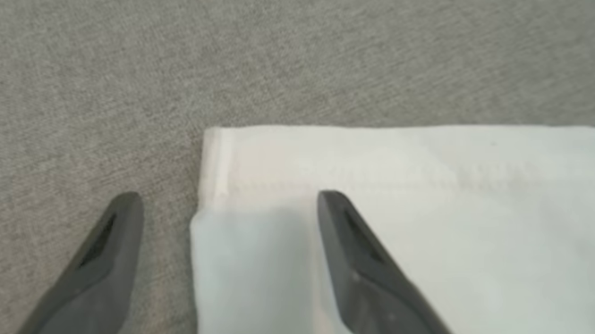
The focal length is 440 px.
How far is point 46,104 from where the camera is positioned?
0.361 ft

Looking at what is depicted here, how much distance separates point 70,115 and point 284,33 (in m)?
0.066

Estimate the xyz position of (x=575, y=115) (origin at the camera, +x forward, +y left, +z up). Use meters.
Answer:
(0.142, -0.084, 0.015)

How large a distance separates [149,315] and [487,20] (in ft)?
0.450

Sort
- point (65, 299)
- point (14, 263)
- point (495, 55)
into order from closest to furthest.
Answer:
1. point (65, 299)
2. point (14, 263)
3. point (495, 55)

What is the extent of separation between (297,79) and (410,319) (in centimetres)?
7.6

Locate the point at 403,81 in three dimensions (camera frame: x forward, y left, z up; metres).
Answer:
(0.135, -0.031, 0.025)

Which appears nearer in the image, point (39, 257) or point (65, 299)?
point (65, 299)

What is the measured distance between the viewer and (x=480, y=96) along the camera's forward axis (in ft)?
0.452

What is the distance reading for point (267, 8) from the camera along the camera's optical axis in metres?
0.137

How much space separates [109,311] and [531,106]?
0.428 feet

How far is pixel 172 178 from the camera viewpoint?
109mm

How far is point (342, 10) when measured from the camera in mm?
142

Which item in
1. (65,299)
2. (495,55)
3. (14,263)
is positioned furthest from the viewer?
(495,55)

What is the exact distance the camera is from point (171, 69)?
0.399 ft

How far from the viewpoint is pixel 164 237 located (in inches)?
4.08

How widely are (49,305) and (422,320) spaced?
0.061 m

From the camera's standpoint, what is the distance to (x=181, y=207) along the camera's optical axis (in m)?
0.107

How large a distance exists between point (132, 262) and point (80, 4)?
86 mm

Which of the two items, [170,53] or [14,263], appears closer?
[14,263]

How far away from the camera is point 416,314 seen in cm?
7.4

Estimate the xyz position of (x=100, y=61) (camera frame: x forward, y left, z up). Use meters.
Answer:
(0.119, 0.056, 0.030)
